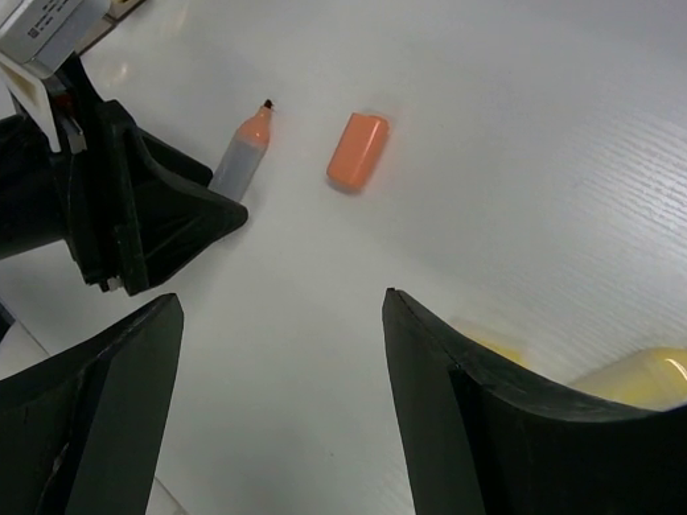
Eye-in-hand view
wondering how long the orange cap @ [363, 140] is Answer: 0.042 m
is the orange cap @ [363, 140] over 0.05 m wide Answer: no
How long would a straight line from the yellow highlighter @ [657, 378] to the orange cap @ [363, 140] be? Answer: 0.176 m
